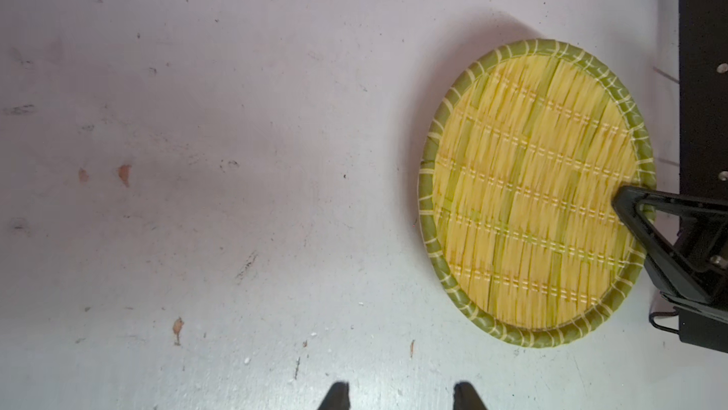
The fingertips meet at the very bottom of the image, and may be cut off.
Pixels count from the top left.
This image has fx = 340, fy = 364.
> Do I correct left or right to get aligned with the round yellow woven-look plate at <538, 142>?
right
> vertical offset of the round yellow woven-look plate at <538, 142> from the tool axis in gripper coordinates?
25 millimeters up
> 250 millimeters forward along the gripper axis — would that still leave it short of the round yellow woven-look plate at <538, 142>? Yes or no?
no
